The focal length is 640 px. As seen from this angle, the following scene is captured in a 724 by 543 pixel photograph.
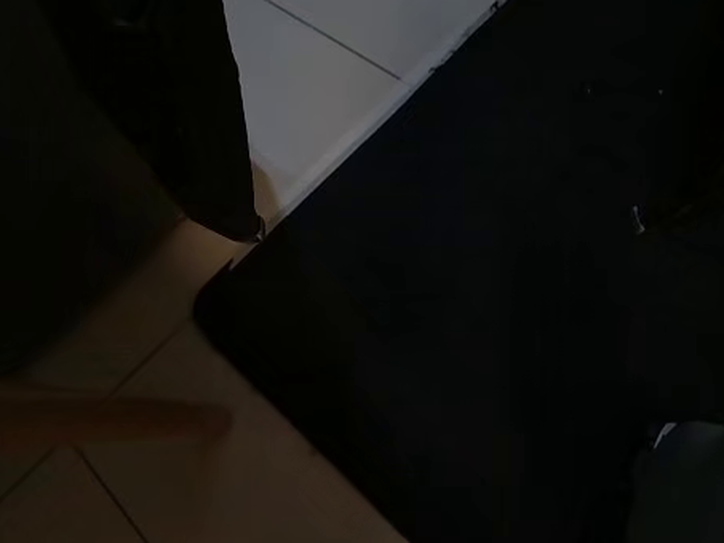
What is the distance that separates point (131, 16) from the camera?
0.228 feet

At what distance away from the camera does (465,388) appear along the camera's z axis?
0.610 m

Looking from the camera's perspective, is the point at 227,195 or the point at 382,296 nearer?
the point at 227,195

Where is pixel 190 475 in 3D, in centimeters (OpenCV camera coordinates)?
(-17.6, 21.1, 65.4)

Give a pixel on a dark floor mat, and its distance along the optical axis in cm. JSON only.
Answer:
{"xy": [550, 241], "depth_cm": 67.7}

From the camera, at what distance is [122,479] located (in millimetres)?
676

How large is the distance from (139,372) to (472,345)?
37.9 centimetres

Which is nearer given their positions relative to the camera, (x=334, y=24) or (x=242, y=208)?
(x=242, y=208)

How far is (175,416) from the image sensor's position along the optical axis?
1.935 feet

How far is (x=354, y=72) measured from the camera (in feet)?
2.835

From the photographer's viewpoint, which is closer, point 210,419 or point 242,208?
point 242,208

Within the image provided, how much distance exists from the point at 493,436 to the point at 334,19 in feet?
2.083

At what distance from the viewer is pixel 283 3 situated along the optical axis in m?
0.971

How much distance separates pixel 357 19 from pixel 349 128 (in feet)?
0.673

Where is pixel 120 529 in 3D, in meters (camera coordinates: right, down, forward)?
(-0.249, 0.267, 0.651)

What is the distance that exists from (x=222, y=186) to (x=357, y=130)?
72.9cm

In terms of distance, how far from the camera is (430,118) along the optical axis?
79.8 cm

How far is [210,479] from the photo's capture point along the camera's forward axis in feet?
2.120
